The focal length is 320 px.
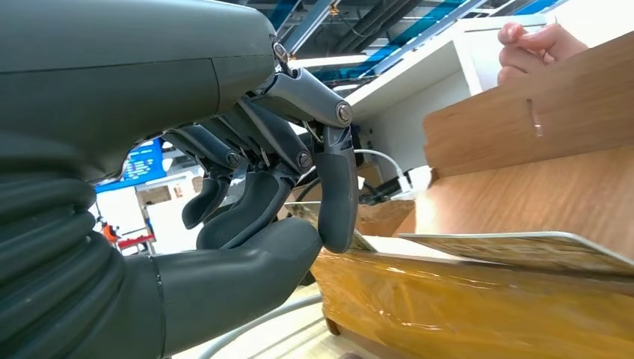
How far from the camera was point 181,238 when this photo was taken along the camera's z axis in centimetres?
151.3
